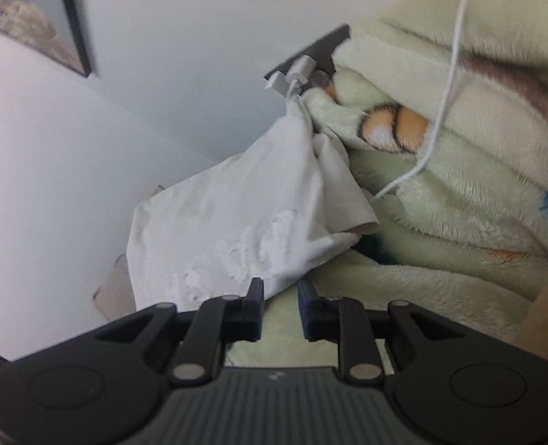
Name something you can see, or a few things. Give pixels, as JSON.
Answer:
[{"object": "white cable", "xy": [443, 103]}, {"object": "green blanket", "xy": [455, 188]}]

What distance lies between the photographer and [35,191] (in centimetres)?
113.6

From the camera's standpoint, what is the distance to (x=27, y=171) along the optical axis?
1102 millimetres

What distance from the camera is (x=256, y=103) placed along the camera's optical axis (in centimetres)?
73.2

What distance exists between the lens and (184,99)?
2.895ft

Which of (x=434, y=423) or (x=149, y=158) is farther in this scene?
(x=149, y=158)

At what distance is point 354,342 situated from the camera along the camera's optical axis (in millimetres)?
69

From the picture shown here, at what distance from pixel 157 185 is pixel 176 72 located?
78.6 cm

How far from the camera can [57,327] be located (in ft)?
4.077

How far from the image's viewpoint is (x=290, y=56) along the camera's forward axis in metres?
0.486

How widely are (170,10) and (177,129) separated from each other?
0.797m

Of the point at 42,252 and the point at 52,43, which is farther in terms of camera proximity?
the point at 42,252

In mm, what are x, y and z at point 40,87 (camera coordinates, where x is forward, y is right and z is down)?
(1059, -1178, -668)

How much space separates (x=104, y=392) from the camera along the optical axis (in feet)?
0.149

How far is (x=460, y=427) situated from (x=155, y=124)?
1463mm

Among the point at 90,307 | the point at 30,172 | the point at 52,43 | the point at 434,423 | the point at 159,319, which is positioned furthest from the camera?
the point at 90,307

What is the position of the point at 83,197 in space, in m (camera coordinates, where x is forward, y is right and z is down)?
(1.252, -0.925, -0.115)

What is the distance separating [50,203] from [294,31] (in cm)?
137.7
